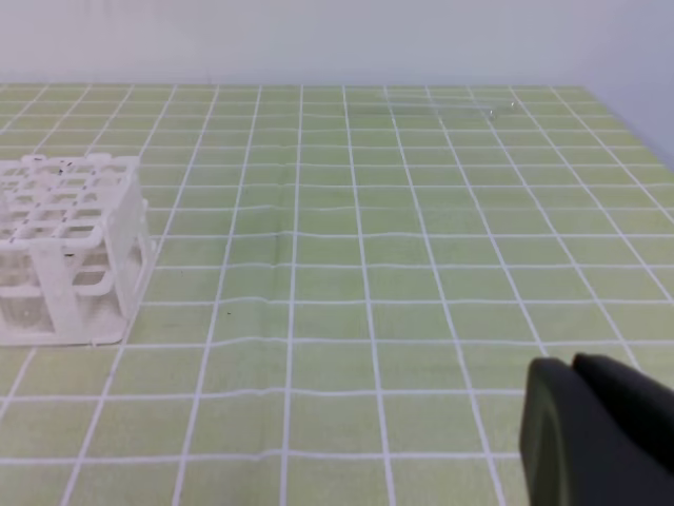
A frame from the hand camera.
How much distance lies between the surface at (635, 300) and the surface at (123, 266), point to point?
A. 15 cm
B. 31 cm
-> B
Who's closer to the camera, the surface at (250, 467) or the surface at (125, 81)?
A. the surface at (125, 81)
B. the surface at (250, 467)
-> B
What's the distance from my viewpoint to the surface at (52, 378)?
A. 107 cm
B. 60 cm
C. 33 cm
D. 19 cm
-> C
Along the viewing direction, how far away is the surface at (123, 266)?
A. 61 cm
B. 36 cm
-> B
How far does the surface at (142, 51) lie from the point of view of this shot?
A. 11 cm
B. 39 cm
C. 73 cm
D. 21 cm
-> C
